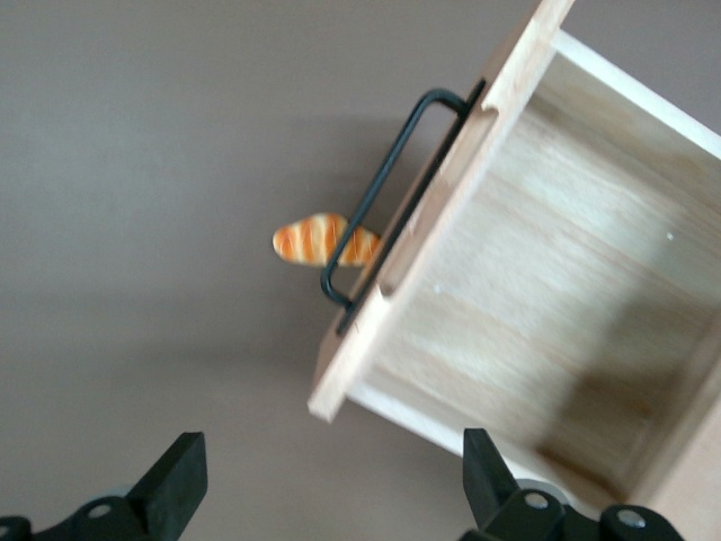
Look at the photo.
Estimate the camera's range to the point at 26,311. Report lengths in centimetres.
55.0 cm.
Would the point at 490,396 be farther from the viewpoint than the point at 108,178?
No.
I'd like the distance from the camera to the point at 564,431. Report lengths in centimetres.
38.8 cm.
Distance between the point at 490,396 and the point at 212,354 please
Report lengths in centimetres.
36.2 cm.
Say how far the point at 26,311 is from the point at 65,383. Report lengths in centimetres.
10.4 cm.
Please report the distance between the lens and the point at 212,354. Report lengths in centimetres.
57.1 cm.
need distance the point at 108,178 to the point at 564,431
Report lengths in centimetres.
57.8 cm.
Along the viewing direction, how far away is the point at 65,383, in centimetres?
56.4 cm.
